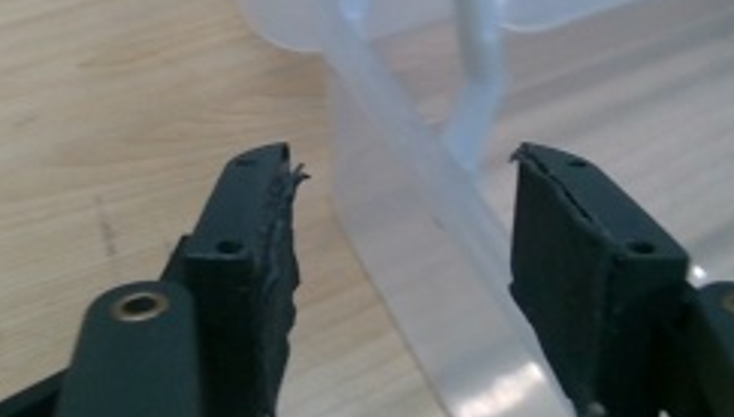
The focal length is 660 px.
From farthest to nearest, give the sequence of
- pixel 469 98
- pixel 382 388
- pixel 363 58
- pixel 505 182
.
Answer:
1. pixel 505 182
2. pixel 382 388
3. pixel 363 58
4. pixel 469 98

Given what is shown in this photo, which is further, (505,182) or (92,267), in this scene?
(505,182)

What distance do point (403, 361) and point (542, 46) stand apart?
0.586ft

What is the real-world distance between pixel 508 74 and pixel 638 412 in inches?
9.78

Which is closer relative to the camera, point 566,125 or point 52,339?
point 52,339

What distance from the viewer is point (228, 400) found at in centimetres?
8.1

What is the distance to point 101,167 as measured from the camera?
264 mm

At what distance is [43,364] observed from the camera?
218mm

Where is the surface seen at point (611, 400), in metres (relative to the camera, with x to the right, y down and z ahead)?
(0.028, 0.022, 0.079)

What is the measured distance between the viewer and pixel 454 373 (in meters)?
0.225

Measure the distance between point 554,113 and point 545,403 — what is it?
13.2 cm

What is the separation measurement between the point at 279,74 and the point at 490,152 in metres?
0.103

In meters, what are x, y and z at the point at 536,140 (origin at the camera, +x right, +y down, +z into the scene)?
(0.073, -0.030, 0.286)

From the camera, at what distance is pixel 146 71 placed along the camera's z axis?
0.975 feet

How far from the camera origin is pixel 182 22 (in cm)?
31.8

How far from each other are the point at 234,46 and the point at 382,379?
0.175 meters

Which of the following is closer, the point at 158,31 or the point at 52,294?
the point at 52,294

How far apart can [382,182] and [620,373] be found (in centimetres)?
15.3

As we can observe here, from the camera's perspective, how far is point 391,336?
231 millimetres

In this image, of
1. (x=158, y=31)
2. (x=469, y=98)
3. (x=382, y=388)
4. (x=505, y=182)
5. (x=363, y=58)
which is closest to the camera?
(x=469, y=98)

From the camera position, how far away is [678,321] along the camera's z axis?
0.246 feet

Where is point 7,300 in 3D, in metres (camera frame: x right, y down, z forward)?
(-0.128, 0.033, 0.229)

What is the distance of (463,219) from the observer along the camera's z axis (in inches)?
5.68
